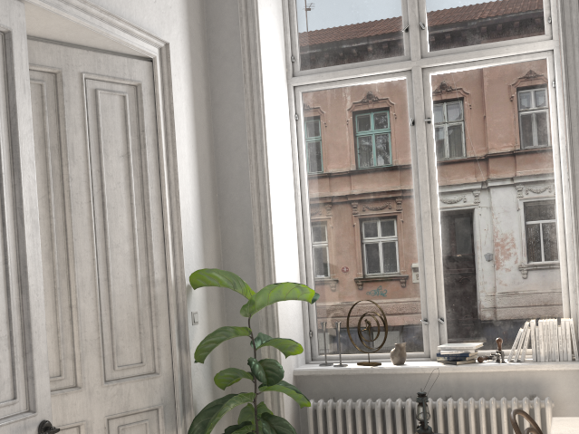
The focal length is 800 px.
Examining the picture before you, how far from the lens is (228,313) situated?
16.8 ft

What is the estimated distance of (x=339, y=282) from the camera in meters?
5.42

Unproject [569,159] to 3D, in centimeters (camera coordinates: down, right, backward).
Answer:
(-32, 156, -446)

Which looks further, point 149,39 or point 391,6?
point 391,6

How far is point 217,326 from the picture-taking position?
502 centimetres

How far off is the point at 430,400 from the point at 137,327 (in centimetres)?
182

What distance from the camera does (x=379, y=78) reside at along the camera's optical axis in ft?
17.6

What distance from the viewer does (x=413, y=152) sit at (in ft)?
17.3

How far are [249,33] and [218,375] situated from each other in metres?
2.14

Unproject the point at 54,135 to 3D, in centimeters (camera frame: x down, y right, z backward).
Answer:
(-41, -117, -409)

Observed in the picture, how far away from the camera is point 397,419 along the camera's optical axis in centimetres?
482

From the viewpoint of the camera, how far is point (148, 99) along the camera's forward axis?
4.52 metres

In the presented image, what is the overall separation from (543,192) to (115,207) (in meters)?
2.60

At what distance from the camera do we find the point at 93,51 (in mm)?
4316

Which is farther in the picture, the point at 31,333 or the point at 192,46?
the point at 192,46

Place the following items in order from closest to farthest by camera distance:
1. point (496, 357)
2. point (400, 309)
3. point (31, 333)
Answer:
1. point (31, 333)
2. point (496, 357)
3. point (400, 309)

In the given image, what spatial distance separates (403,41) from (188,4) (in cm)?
140

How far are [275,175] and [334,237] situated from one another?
24.8 inches

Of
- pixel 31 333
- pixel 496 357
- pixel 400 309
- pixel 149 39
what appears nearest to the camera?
pixel 31 333

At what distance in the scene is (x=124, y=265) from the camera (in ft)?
14.2

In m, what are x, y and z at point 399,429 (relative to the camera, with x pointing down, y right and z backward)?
(1.30, 0.67, -4.82)

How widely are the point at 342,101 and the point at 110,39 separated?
1814 mm
